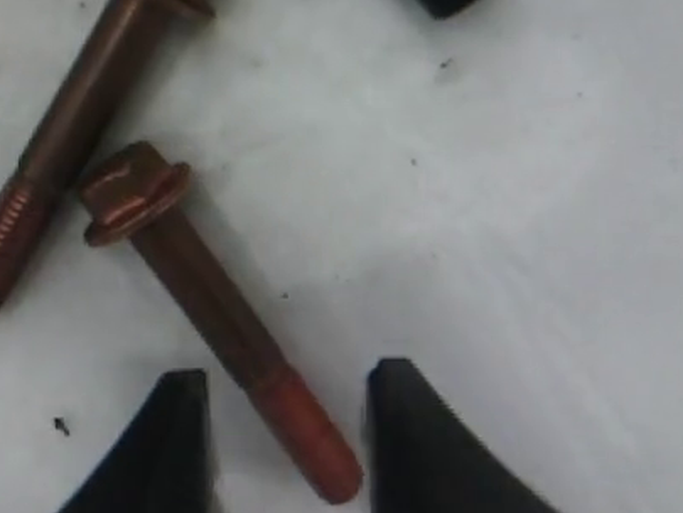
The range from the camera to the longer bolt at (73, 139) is 4.9 inches.
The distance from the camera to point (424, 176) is 5.6 inches.
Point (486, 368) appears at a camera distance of 6.1 inches.
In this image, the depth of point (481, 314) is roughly 6.0 inches.
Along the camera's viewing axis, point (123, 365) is 5.9 inches out.
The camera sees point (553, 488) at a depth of 6.5 inches.
